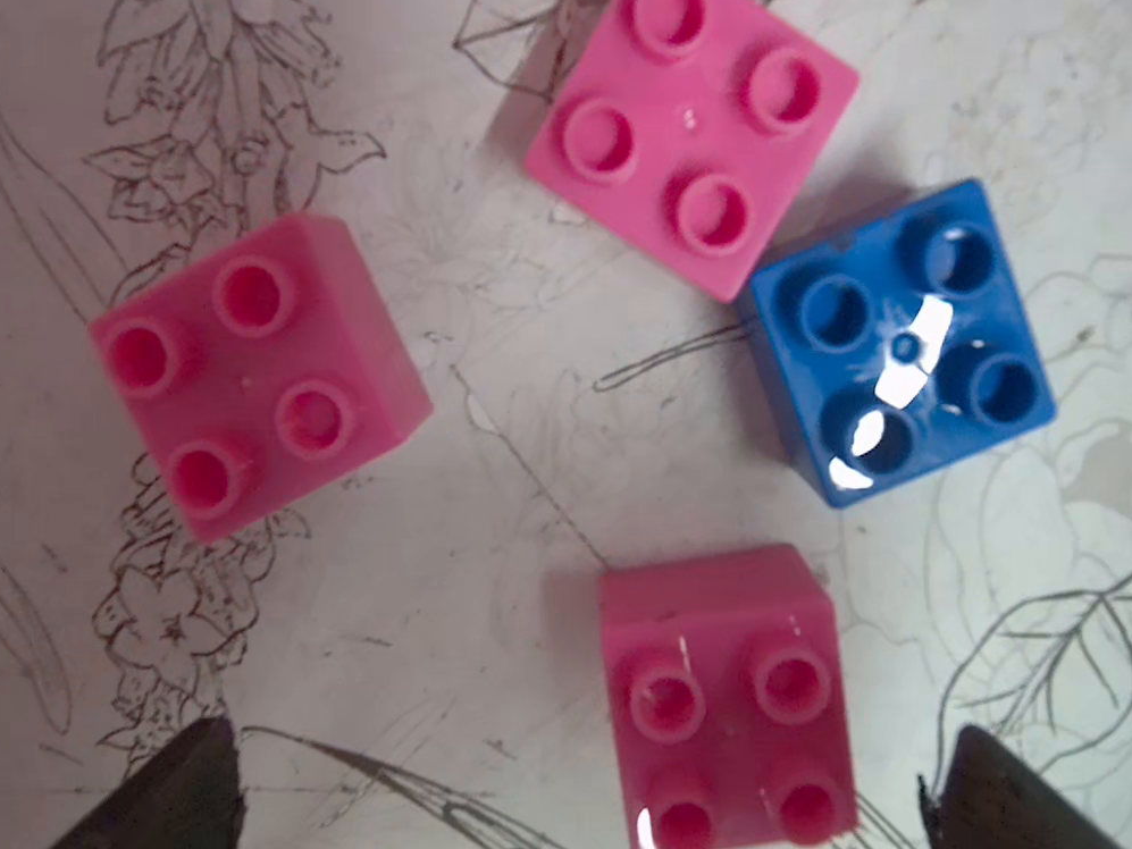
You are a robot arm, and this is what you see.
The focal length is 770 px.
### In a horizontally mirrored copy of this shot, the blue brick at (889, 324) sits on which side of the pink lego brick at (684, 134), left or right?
left

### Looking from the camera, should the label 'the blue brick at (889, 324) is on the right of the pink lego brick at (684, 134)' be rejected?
no

